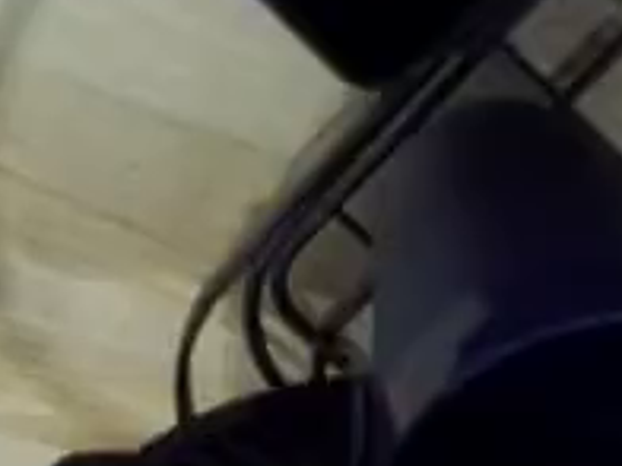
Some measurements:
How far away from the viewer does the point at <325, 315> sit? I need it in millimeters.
Maybe 295 millimeters.

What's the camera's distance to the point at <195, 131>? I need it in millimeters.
Close to 285 millimeters.

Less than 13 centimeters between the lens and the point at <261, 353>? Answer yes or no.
no

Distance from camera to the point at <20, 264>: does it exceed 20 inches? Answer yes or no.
no

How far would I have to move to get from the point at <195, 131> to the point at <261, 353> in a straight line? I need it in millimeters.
I'd say 57 millimeters.

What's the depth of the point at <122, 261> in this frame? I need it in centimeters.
I'd say 29.1 centimeters.

